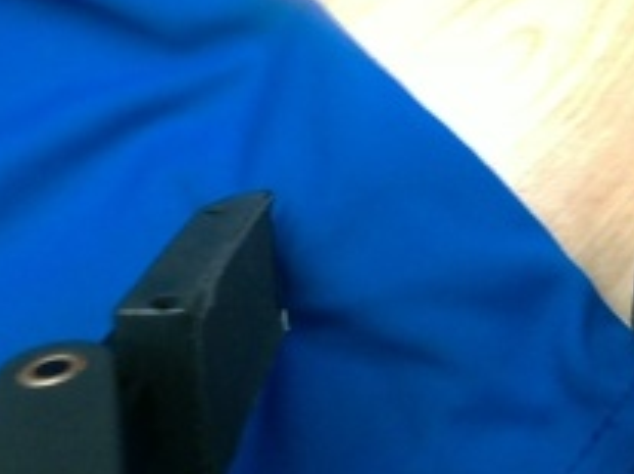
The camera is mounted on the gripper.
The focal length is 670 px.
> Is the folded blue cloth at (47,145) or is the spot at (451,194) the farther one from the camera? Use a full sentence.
Out of the folded blue cloth at (47,145) and the spot at (451,194), the one further from the camera is the folded blue cloth at (47,145).
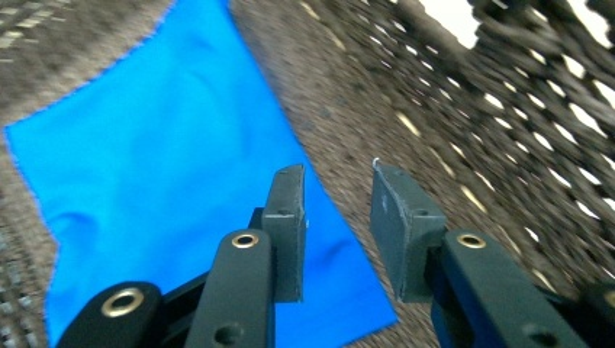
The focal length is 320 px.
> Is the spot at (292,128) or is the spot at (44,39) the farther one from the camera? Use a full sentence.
Out of the spot at (292,128) and the spot at (44,39), the one further from the camera is the spot at (44,39).
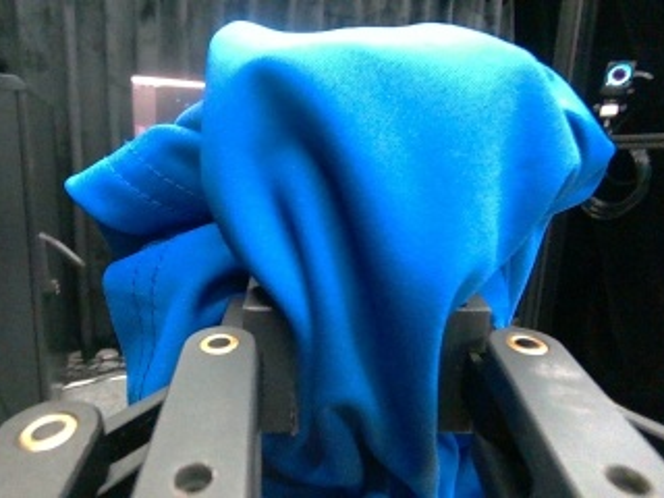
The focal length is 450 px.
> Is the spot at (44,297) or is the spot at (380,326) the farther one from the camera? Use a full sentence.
Out of the spot at (44,297) and the spot at (380,326), the one further from the camera is the spot at (44,297).
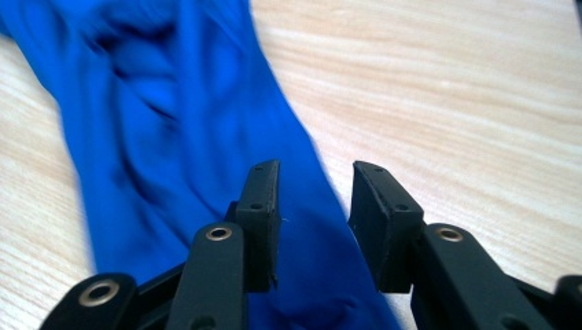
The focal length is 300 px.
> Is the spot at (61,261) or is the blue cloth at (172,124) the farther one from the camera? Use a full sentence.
Out of the spot at (61,261) and the blue cloth at (172,124), the one further from the camera is the blue cloth at (172,124).
